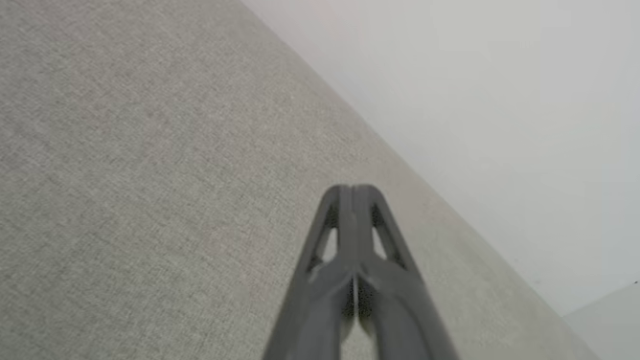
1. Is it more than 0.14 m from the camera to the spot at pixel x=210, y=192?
Yes
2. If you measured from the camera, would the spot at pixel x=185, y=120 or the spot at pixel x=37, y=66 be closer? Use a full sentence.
Of the two, the spot at pixel x=185, y=120 and the spot at pixel x=37, y=66, the one nearest the camera is the spot at pixel x=37, y=66.
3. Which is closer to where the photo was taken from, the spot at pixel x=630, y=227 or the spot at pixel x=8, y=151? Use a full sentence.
For the spot at pixel x=630, y=227 versus the spot at pixel x=8, y=151, closer to the camera is the spot at pixel x=8, y=151.
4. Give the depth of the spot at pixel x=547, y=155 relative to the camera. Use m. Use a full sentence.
The spot at pixel x=547, y=155 appears at a camera distance of 0.668 m.
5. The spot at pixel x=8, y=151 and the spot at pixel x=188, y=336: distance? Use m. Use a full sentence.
Between the spot at pixel x=8, y=151 and the spot at pixel x=188, y=336, the distance is 0.104 m.
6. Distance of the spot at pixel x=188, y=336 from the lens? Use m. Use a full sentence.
The spot at pixel x=188, y=336 appears at a camera distance of 0.208 m.
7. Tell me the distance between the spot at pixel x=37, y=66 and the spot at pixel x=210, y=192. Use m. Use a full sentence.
The real-world distance between the spot at pixel x=37, y=66 and the spot at pixel x=210, y=192 is approximately 0.100 m.
